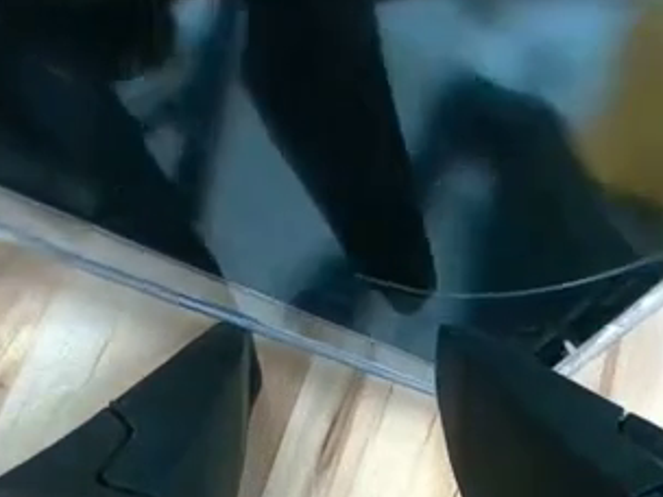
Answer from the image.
From the viewpoint of this photo, point <483, 443> is 0.089 metres away.
In camera coordinates, point <570, 443> has a depth of 0.070 metres.
The z-distance from the camera to point <86, 463> is 0.062 metres.
Measured from the camera, the closer of point <25, 306> and point <550, 491> is point <550, 491>.
